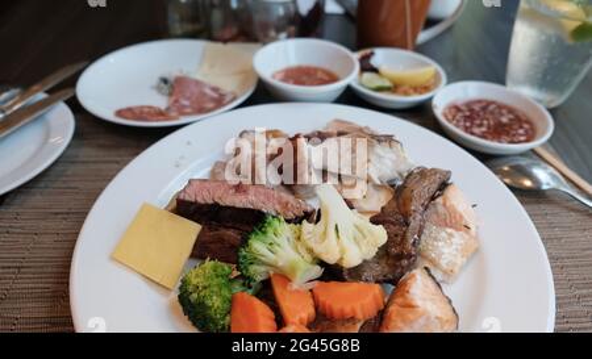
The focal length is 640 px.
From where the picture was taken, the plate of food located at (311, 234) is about 342 millimetres away.
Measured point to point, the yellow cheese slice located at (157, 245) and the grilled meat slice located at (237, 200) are 51 millimetres apart.
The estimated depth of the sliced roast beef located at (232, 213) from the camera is 363 millimetres.
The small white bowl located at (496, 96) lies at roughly 501 millimetres from the camera.
